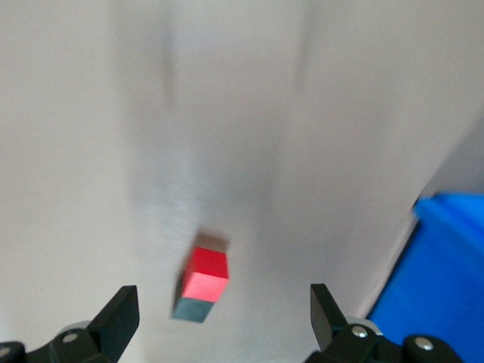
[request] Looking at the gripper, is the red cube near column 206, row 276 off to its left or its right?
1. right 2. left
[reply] 2. left
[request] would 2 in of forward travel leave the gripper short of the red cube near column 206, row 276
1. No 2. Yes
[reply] 2. Yes
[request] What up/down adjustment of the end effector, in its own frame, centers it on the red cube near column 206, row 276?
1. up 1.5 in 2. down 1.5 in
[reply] 2. down 1.5 in
